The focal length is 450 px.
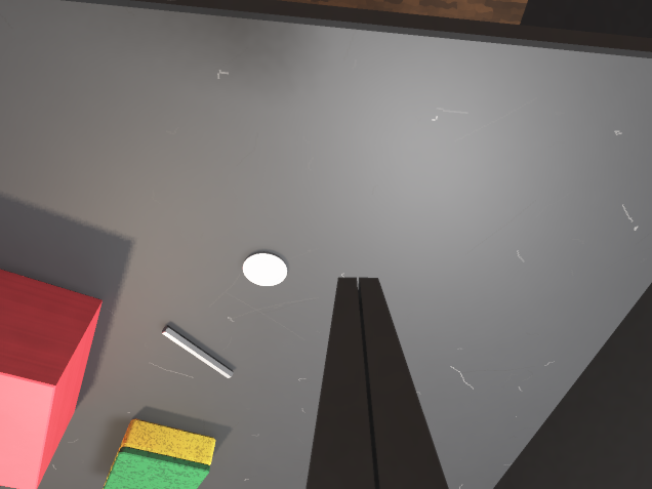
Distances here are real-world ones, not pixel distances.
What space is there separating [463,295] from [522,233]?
0.053 m

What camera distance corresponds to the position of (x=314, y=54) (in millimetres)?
183

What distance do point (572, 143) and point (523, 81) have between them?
0.137ft

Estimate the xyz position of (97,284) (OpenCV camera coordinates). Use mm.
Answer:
(-137, 24, 268)

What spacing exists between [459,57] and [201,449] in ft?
1.144

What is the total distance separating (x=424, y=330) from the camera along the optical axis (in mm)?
292

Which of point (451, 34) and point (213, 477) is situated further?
point (213, 477)

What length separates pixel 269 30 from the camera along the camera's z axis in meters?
0.177

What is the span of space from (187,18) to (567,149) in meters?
0.176

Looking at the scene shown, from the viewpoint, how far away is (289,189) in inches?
8.82

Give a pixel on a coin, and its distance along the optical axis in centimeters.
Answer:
(265, 269), 25.6 centimeters

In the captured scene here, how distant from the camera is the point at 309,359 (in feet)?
1.027

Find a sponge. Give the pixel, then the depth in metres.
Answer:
(160, 459), 0.351 metres

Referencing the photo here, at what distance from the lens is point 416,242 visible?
0.245 meters

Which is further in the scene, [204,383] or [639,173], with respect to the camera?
[204,383]

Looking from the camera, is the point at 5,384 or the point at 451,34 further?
the point at 5,384

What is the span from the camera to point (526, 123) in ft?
0.658

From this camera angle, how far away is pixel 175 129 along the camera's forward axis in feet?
0.670

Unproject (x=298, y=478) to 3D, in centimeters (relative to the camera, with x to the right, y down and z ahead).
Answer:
(-2.6, 22.8, 43.4)
